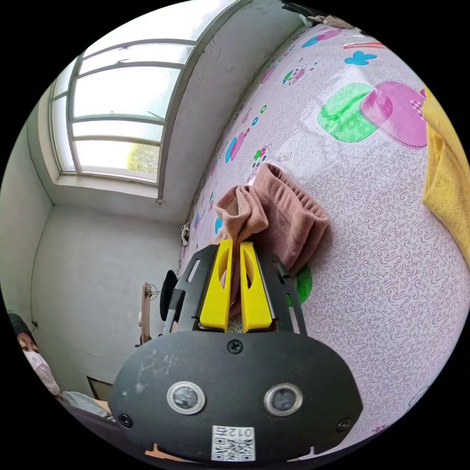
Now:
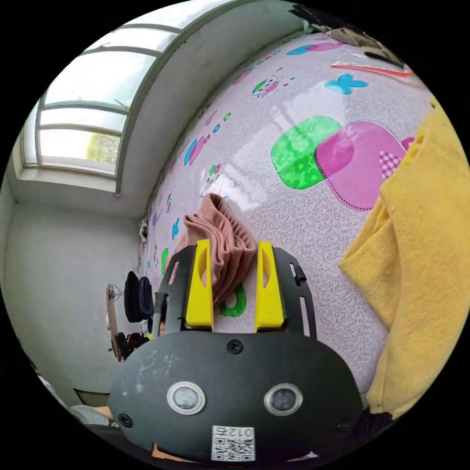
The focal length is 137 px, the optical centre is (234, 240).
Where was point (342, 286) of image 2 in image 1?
[430, 231]
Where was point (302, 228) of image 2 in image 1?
[372, 177]
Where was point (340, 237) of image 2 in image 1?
[412, 176]
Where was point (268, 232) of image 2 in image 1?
[334, 191]
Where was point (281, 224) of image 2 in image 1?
[348, 178]
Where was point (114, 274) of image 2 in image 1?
[154, 275]
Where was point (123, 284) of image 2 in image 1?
[161, 283]
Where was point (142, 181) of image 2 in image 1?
[184, 188]
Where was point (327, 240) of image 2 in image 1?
[401, 182]
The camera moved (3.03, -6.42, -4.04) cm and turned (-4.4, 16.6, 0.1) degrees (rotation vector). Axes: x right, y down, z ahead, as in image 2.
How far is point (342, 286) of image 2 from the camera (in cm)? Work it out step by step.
Same point in image 1: (430, 231)
Lens distortion: too large to triangulate
Depth ≈ 12.3 cm
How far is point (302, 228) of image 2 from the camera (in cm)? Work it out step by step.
Same point in image 1: (372, 177)
Lens distortion: too large to triangulate
Depth ≈ 17.0 cm
